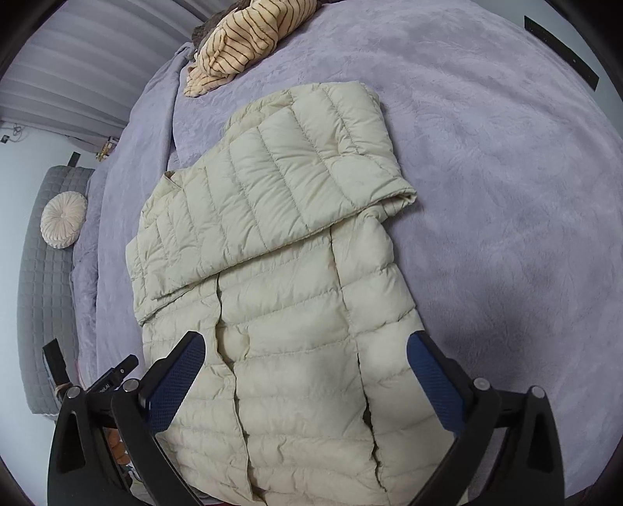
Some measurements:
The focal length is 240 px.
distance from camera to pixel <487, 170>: 5.9 in.
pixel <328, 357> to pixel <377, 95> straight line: 10.4 in.
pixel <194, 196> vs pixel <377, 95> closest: Pixel <377, 95>.
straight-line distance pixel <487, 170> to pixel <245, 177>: 9.1 in.
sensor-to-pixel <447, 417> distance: 2.5 in.
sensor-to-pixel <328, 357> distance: 7.4 in.
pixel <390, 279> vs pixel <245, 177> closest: Pixel <390, 279>.
